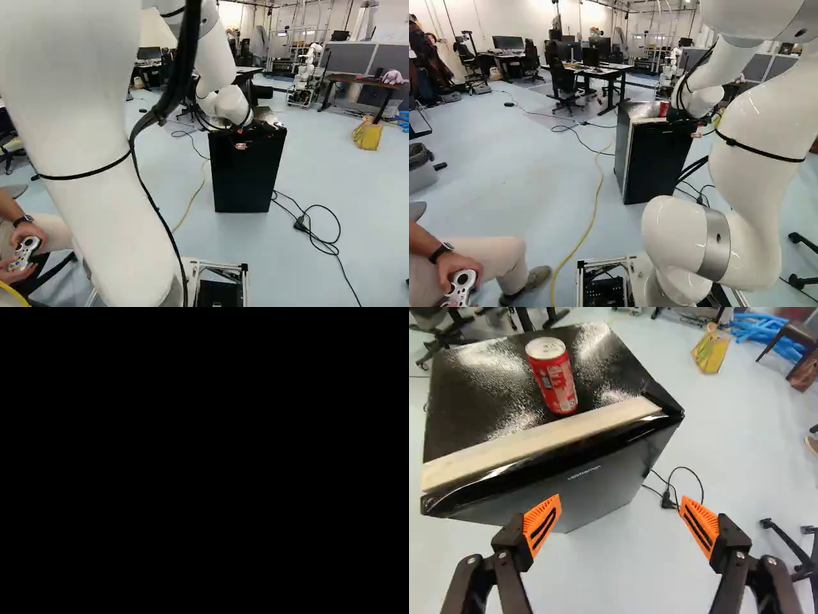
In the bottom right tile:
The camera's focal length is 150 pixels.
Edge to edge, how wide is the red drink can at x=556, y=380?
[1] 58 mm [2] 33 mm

[1] 58 mm

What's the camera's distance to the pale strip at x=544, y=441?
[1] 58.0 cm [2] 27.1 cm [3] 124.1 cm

[2] 27.1 cm

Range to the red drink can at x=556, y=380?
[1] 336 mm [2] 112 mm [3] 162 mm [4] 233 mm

[4] 233 mm

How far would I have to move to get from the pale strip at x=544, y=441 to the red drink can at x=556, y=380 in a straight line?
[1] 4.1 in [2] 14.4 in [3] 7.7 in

[1] 4.1 in

